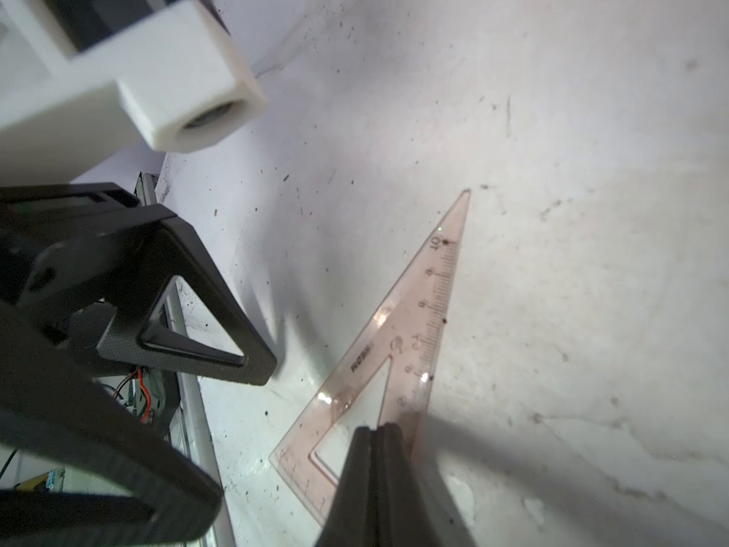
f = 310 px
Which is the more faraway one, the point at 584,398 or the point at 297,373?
the point at 297,373
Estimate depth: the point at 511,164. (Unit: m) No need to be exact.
0.08 m
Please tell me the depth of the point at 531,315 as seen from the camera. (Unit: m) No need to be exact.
0.08 m
